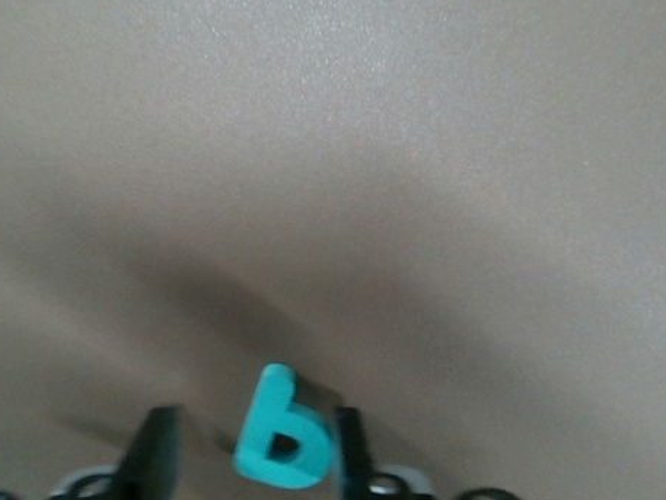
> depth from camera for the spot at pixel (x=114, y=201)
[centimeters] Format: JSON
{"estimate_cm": 14.5}
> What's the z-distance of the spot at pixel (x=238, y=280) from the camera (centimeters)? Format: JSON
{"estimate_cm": 15.2}
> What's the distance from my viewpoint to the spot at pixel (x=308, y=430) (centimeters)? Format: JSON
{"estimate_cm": 15.2}
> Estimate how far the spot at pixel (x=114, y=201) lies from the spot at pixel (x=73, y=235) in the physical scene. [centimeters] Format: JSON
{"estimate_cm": 1.5}
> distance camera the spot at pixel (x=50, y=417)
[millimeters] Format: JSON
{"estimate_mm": 157}
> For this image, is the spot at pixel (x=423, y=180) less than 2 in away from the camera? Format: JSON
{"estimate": false}
